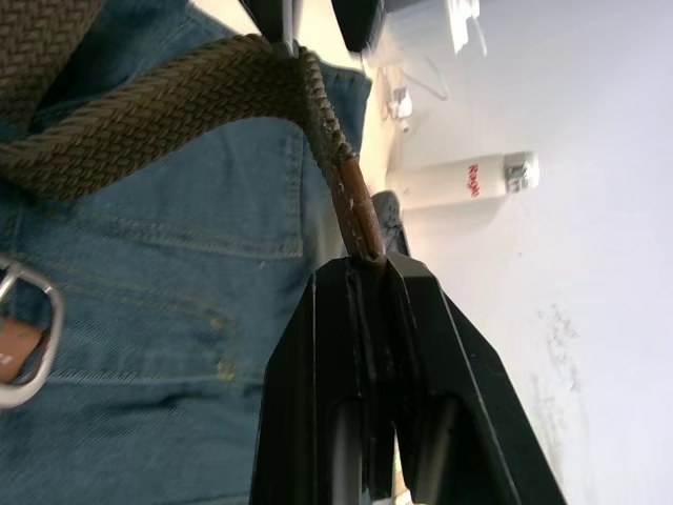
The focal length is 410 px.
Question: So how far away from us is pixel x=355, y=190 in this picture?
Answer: Depth: 0.081 meters.

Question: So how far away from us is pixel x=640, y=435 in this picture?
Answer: Depth: 0.513 meters.

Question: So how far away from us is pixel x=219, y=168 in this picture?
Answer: Depth: 0.283 meters.

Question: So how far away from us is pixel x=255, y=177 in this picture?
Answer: Depth: 0.311 meters.

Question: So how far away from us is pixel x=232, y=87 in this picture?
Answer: Depth: 0.127 meters.

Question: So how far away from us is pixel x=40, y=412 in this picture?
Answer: Depth: 0.170 meters.

